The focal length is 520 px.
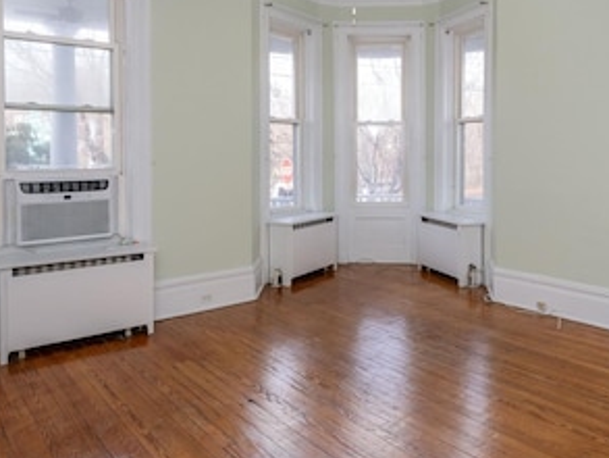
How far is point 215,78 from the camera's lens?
14.1 feet

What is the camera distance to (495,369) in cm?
306

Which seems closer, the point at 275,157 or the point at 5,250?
the point at 5,250

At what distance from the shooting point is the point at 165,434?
8.58ft

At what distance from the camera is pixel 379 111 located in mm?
5607

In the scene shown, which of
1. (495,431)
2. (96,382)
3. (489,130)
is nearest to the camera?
(495,431)

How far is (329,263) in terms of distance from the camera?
18.3ft

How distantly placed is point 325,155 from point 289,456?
370 centimetres

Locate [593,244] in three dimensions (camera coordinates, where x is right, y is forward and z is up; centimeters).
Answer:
(211, 359, -11)

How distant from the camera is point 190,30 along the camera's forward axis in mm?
4114

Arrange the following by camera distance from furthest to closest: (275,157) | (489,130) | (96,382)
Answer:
(275,157) > (489,130) > (96,382)

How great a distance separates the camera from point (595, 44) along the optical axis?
11.0 ft

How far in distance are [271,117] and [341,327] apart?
2.34 m

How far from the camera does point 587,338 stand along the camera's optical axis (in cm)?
345

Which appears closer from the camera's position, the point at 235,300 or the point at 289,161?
the point at 235,300

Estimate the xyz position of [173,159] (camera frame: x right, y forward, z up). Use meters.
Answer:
(-0.98, 4.20, 0.57)

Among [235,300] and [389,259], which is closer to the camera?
[235,300]

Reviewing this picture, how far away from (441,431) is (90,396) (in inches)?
71.8

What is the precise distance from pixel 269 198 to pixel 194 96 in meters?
1.35

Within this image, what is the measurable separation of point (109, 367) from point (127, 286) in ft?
2.02

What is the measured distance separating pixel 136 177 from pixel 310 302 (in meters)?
1.71

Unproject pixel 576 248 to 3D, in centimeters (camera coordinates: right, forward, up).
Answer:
(204, 370, -14)

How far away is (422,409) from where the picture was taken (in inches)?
105
